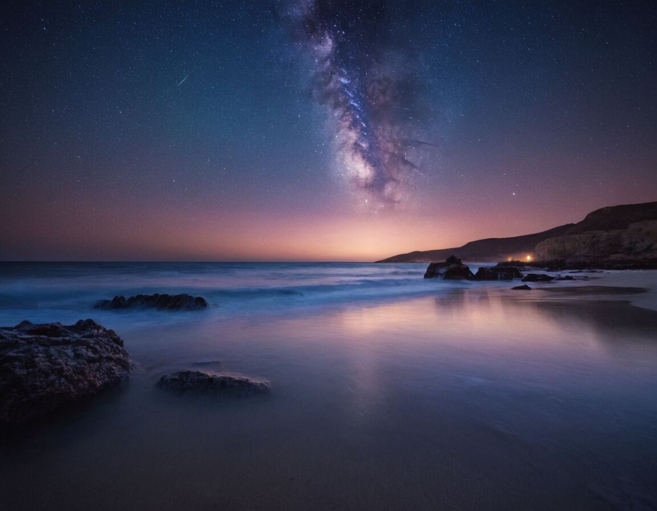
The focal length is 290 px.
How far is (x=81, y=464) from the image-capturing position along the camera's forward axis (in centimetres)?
198

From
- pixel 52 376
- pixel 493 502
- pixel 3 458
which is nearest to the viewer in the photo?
pixel 493 502

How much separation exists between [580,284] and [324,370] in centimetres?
2004

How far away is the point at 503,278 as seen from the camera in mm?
24000

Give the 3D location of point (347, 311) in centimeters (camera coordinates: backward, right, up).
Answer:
(-952, 63, -184)

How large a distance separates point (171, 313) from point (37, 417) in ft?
21.0

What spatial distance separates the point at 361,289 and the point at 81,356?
1773 cm

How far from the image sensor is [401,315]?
8.48m

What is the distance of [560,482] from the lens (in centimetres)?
171

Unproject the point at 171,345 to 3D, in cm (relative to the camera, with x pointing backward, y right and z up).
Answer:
(-520, -282, -162)

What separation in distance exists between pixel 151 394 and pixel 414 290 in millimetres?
17294

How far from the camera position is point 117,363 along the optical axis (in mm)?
3537

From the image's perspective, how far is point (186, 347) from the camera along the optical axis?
16.8 ft

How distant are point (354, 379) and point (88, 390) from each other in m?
2.84

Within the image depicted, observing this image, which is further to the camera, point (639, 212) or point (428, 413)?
point (639, 212)

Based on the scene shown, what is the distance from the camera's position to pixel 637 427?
2287 millimetres

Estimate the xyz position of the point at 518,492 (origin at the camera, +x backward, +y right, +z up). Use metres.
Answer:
(-1.65, 1.08, -1.35)

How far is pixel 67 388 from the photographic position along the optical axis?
9.20 ft

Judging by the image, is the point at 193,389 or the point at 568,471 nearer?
the point at 568,471

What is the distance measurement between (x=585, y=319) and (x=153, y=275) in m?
38.3

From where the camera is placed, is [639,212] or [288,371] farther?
[639,212]

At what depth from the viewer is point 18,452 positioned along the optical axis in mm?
2104

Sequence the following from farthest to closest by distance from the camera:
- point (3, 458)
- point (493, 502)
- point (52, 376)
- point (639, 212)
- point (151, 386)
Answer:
point (639, 212)
point (151, 386)
point (52, 376)
point (3, 458)
point (493, 502)
